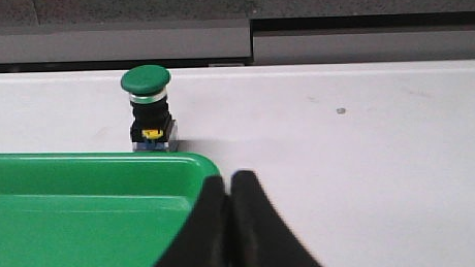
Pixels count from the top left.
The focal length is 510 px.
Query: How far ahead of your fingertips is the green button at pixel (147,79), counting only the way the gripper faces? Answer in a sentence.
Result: The approach depth from the fingertips to the green button at pixel (147,79) is about 0.260 m.
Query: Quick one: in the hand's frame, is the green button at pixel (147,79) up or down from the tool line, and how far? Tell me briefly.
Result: It's 0.068 m down.
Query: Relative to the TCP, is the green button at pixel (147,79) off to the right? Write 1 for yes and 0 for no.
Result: 0
